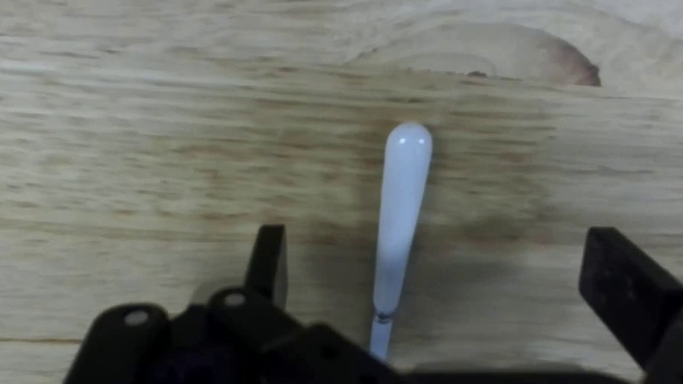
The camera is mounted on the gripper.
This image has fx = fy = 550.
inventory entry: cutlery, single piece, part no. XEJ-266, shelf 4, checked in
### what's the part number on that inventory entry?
XEJ-266

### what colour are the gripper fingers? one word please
black

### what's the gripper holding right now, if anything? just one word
nothing

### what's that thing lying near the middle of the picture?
a utensil with a white handle

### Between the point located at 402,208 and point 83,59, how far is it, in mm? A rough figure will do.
103 millimeters

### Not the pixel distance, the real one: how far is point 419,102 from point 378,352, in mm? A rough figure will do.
84 millimeters

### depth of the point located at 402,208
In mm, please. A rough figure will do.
168 millimeters

